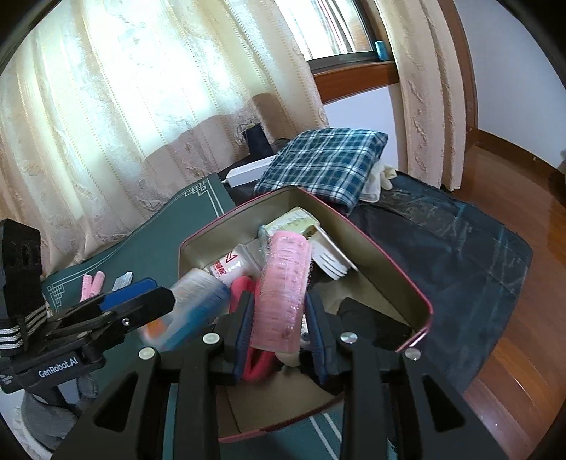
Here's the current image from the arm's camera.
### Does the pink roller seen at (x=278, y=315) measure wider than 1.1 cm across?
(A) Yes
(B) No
A

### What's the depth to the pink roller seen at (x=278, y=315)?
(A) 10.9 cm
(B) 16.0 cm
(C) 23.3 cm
A

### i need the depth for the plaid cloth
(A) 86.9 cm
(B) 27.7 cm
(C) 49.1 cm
B

